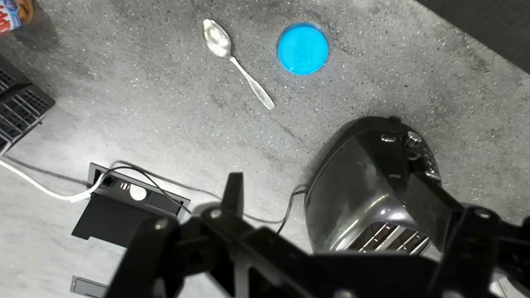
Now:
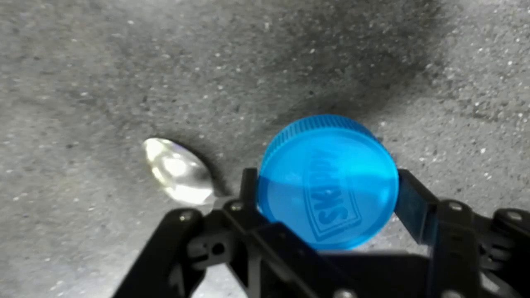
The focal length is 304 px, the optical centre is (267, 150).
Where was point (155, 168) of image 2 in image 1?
[205, 32]
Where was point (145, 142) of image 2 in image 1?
[204, 20]
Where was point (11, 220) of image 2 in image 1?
[123, 39]
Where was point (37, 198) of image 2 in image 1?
[142, 31]
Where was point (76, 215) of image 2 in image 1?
[159, 46]
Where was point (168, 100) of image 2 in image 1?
[222, 4]
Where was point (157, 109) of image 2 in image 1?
[215, 7]
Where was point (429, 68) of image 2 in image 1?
[331, 24]
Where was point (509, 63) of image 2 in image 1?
[360, 32]
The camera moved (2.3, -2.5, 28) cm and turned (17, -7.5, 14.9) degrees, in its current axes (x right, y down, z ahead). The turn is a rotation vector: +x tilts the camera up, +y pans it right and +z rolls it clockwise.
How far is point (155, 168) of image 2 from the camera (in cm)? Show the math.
Same point in image 1: (205, 32)
Lens distortion: small
Corrected for the turn = (205, 32) rotated by (-17, 7.5, -14.9) degrees = (233, 141)
Disparity in x = 233 - 155 = 78 px
Pixels from centre = 233 - 267 = -34 px
Depth = (focal length × move right - pixels from centre × move ahead) / disparity = (304 × 2.3 - (-34) × 28) / 78 = (699.2 - (-952)) / 78 = 1651.2 / 78 = 21.2 cm
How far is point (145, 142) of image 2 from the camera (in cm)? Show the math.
Same point in image 1: (204, 20)
Lens distortion: small
Corrected for the turn = (204, 20) rotated by (-17, 7.5, -14.9) degrees = (230, 131)
Disparity in x = 230 - 145 = 85 px
Pixels from centre = 230 - 267 = -37 px
Depth = (focal length × move right - pixels from centre × move ahead) / disparity = (304 × 2.3 - (-37) × 28) / 85 = (699.2 - (-1036)) / 85 = 1735.2 / 85 = 20.4 cm
